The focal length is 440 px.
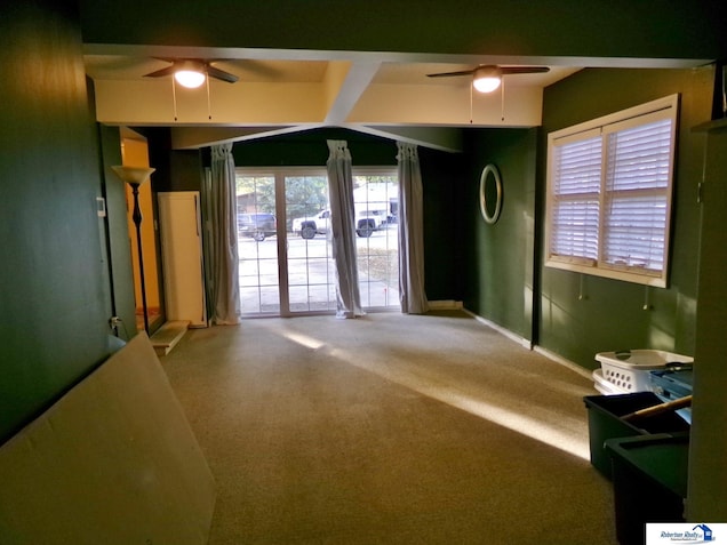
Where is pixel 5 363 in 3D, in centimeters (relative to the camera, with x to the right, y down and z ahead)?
(-94, 24, 115)

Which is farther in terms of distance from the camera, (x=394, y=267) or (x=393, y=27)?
(x=394, y=267)

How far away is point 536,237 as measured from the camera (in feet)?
14.2

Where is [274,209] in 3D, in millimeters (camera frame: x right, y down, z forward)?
(-1185, -841, 5856)

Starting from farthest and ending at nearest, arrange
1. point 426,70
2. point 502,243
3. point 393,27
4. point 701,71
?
1. point 502,243
2. point 426,70
3. point 701,71
4. point 393,27

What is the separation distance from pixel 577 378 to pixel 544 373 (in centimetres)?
26

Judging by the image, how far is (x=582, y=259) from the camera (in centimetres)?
370

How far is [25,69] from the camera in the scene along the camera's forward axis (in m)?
1.30

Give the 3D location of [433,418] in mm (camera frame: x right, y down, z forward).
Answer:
(473, 986, 2947)

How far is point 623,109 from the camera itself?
317 cm

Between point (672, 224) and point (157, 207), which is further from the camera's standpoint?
point (157, 207)

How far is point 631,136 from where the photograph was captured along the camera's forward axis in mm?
3129

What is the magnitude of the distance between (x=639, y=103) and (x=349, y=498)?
315 centimetres

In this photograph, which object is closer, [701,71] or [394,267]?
[701,71]

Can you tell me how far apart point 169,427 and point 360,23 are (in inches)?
79.4

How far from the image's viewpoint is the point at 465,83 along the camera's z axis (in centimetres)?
388

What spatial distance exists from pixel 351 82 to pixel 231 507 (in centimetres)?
250

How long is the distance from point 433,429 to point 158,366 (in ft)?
5.53

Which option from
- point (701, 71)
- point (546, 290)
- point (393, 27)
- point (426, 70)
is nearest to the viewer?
point (393, 27)

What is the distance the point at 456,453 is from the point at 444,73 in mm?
2634

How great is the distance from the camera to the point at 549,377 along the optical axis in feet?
11.9

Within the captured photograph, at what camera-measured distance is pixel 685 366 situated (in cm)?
244

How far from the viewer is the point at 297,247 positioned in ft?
19.6
